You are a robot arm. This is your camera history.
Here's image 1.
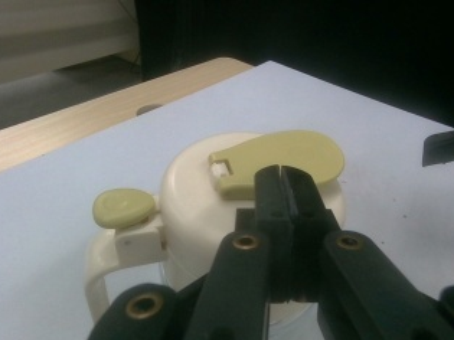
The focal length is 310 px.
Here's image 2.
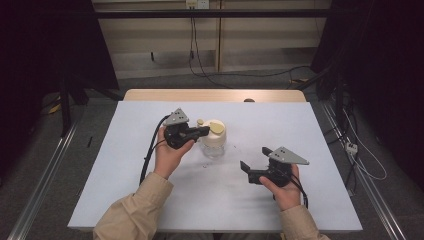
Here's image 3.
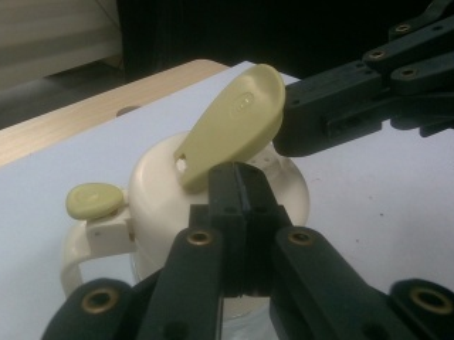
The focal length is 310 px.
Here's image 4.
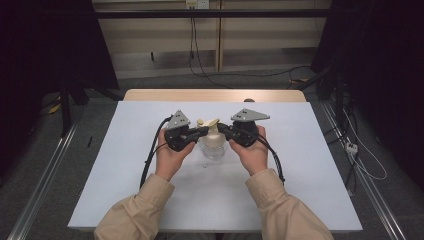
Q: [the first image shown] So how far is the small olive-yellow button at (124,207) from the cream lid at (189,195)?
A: roughly 2.3 cm
